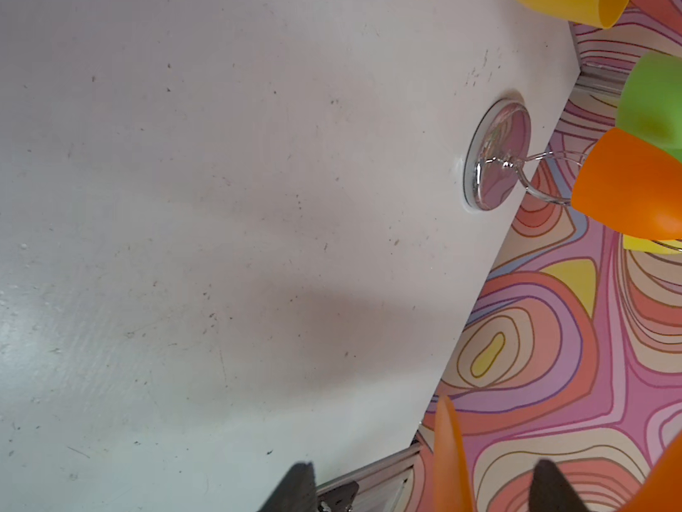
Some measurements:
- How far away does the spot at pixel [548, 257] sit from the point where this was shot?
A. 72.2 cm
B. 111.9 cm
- A.
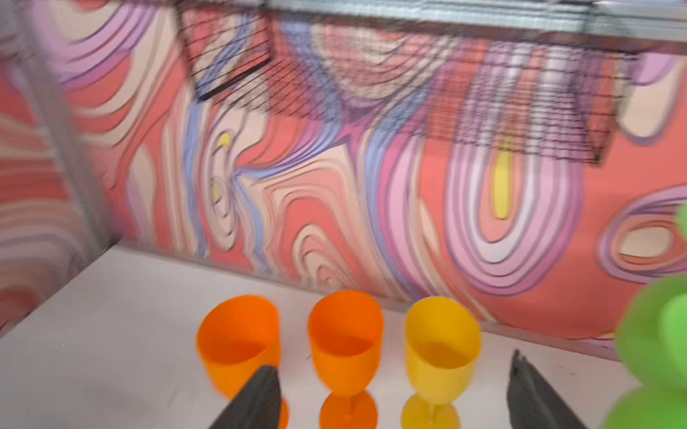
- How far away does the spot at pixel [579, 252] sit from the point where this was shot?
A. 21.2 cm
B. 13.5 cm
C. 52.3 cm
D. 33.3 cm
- C.
